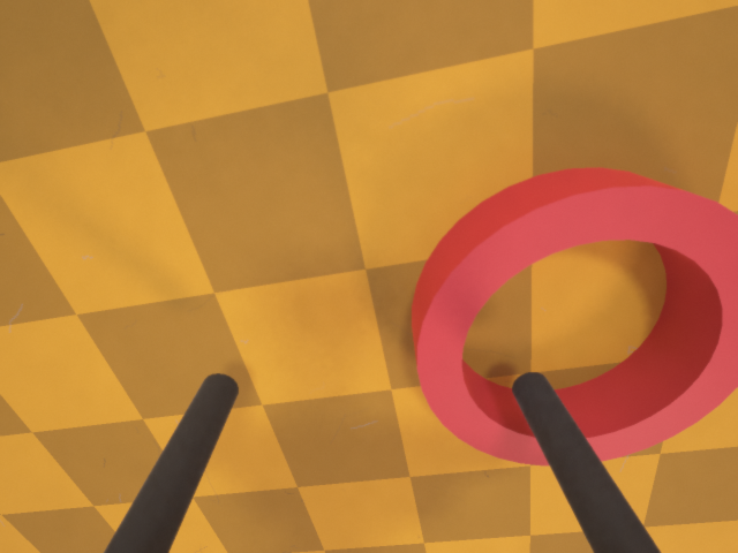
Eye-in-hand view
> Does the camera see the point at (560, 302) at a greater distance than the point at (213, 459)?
No
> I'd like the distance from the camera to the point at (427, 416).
Maybe 0.163 meters.
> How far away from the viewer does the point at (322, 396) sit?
Roughly 0.159 meters.
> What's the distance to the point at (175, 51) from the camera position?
0.103 meters.
